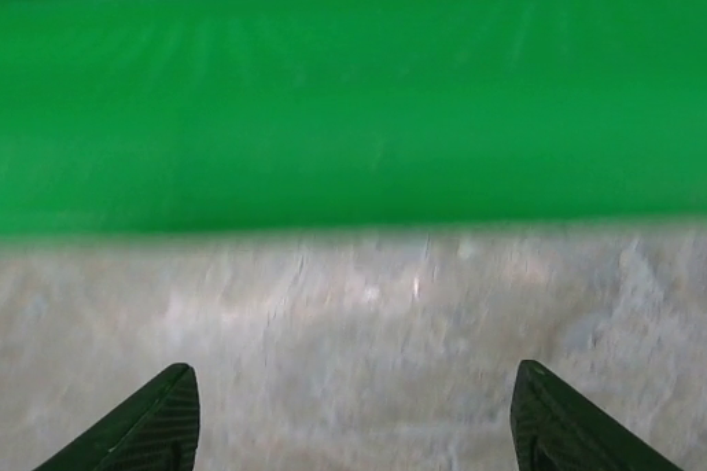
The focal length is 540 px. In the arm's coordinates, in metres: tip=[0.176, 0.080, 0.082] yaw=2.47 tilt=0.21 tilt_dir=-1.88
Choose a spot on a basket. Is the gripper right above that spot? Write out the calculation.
Basket: at (338, 72)
Going straight down, the gripper lands at: (371, 248)
Offset right in the image: about -0.010 m
Offset up in the image: about 0.054 m
Image right, in the arm's axes = (cos(yaw), sin(yaw)) = (cos(2.47), sin(2.47)) = (-0.783, 0.622)
Image up, in the arm's axes = (-sin(yaw), cos(yaw)) = (-0.622, -0.783)
Move = offset right * image right + offset up * image up = -0.010 * (-0.783, 0.622) + 0.054 * (-0.622, -0.783) = (-0.026, -0.049) m
Target = tip + move = (0.176, 0.080) + (-0.026, -0.049) = (0.150, 0.031) m
Length of the move = sqrt((-0.026)^2 + (-0.049)^2) = 0.055 m
Lined up (within 0.02 m)? 0.055 >= 0.02, so no
